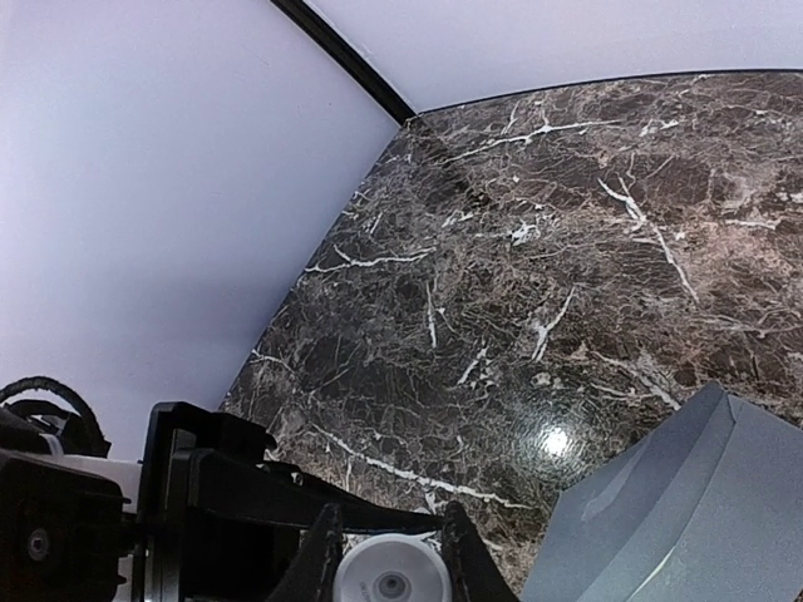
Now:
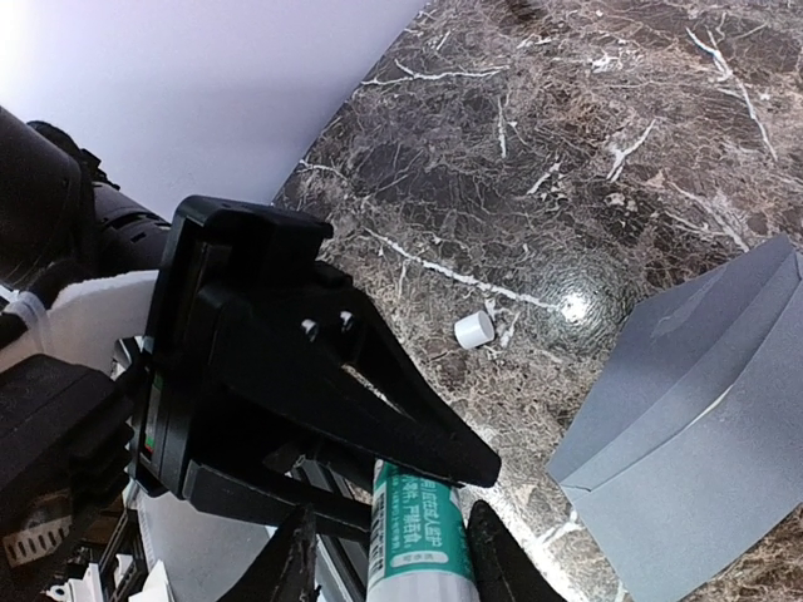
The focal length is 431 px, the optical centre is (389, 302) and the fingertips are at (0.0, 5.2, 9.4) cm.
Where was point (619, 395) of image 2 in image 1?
[558, 577]
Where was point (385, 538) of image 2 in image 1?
out of view
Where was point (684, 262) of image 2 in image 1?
[614, 433]
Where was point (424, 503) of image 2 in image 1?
out of view
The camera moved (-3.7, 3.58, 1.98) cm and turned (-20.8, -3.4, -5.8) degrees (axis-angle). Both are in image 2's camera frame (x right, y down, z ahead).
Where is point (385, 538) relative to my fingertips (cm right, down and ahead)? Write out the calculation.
Same point in image 1: out of view, so can't triangulate
Depth by eye ≈ 8.4 cm
Right of the camera ≈ -0.1 cm
Down from the camera ≈ 5.1 cm
From the fingertips = (right, down, depth) − fingertips = (-0.1, 5.1, 8.4) − (0.0, 5.2, 9.4) = (-0.1, -0.1, -1.0) cm
Is that point where the fingertips would close? yes
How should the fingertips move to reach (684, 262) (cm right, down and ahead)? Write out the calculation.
Same point in image 1: (614, 433)
Lens distortion: too large to triangulate
Depth by eye ≈ 24.0 cm
Right of the camera ≈ 19.6 cm
Down from the camera ≈ -2.6 cm
From the fingertips = (right, down, depth) − fingertips = (19.6, -2.6, 24.0) − (0.0, 5.2, 9.4) = (19.6, -7.8, 14.6) cm
Is that point where the fingertips would close? no
